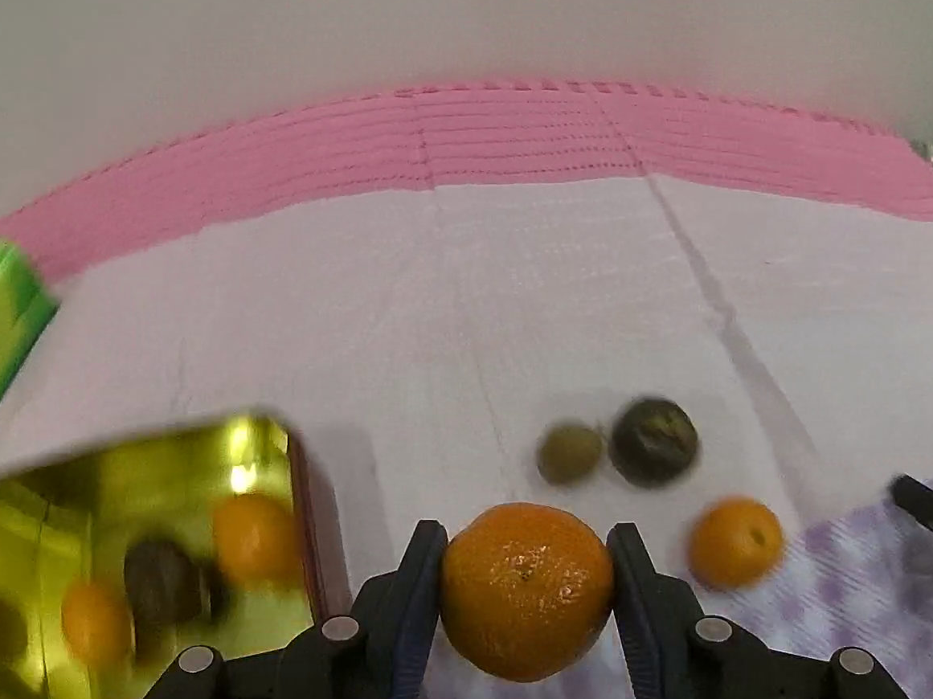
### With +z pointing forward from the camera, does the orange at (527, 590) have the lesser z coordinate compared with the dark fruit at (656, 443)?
Yes

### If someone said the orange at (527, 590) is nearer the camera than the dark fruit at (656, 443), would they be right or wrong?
Right

